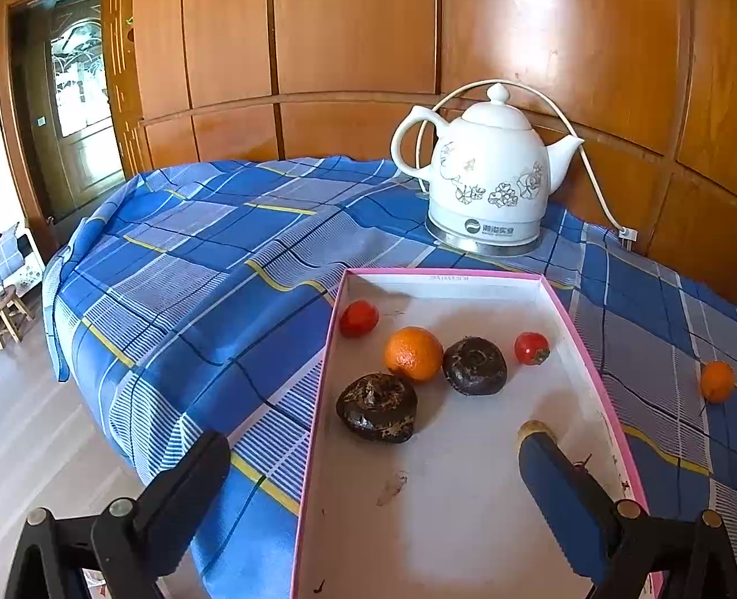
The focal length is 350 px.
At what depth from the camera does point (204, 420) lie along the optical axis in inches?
7.59

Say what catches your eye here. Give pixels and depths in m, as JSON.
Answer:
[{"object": "orange fruit", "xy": [414, 354], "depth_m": 0.219}, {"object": "box", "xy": [326, 391], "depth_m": 0.212}]

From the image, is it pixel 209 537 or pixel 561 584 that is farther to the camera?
pixel 209 537

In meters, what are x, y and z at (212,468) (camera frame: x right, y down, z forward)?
(-0.047, 0.049, 0.087)

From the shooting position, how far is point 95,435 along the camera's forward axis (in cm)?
76.4

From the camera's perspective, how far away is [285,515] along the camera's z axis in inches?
6.45

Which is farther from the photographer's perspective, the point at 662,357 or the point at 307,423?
the point at 662,357

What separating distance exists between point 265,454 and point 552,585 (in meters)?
0.188

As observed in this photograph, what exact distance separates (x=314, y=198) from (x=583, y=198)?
1.418 feet

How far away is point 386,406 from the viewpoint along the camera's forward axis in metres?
0.194

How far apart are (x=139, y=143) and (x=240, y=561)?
1501 millimetres

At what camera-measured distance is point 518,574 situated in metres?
0.126

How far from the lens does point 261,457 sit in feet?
0.630

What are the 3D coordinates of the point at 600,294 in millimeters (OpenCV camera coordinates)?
(255, -11, 321)

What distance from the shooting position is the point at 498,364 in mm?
220

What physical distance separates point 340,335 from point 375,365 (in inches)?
1.45

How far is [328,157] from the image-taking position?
2.249ft

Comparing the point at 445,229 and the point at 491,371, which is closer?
the point at 491,371
